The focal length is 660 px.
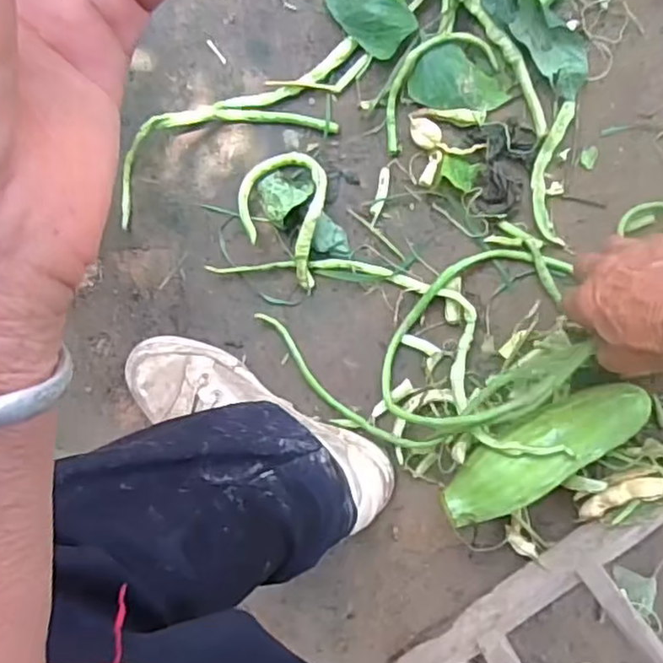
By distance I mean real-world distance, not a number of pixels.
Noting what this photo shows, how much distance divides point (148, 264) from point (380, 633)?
1.269ft

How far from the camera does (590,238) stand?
0.532 metres

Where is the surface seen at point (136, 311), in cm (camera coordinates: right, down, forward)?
(-17.3, -1.8, 58.6)

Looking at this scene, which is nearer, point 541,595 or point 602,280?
point 602,280

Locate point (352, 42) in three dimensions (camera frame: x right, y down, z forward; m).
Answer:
(0.016, -0.226, 0.517)

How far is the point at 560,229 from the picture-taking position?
533mm

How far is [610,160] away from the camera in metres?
0.524

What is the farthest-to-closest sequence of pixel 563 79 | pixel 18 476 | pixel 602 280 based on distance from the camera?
pixel 563 79, pixel 602 280, pixel 18 476

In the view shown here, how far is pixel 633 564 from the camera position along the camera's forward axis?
1.838 ft

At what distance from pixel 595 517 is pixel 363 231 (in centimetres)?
30.1

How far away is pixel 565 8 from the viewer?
0.506 m

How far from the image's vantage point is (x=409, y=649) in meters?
0.586

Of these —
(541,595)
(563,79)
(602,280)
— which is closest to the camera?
(602,280)

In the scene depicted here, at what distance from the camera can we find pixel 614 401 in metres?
0.501

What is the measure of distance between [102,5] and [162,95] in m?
0.432

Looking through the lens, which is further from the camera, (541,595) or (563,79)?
(541,595)

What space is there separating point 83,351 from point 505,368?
368 mm

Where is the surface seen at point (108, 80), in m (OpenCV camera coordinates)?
(-0.052, -0.059, 0.155)

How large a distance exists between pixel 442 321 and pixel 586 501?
19.0 centimetres

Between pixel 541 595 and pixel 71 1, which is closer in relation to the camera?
pixel 71 1

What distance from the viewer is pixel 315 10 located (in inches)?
20.64

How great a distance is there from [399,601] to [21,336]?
1.782ft

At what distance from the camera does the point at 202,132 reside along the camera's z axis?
21.46 inches
